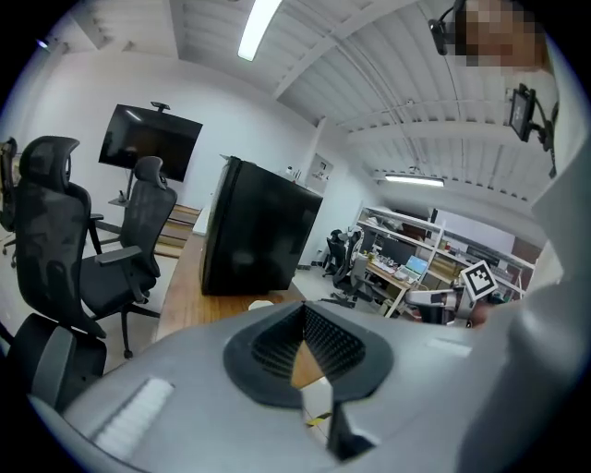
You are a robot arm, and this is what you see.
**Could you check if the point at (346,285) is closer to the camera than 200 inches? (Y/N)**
Y

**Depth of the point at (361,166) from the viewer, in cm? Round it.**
roughly 296 centimeters

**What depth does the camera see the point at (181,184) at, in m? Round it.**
roughly 1.49 meters

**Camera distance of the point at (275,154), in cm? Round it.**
roughly 198 centimeters

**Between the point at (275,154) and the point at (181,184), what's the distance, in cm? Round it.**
roughly 143 centimeters

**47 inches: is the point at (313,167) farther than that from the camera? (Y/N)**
Y

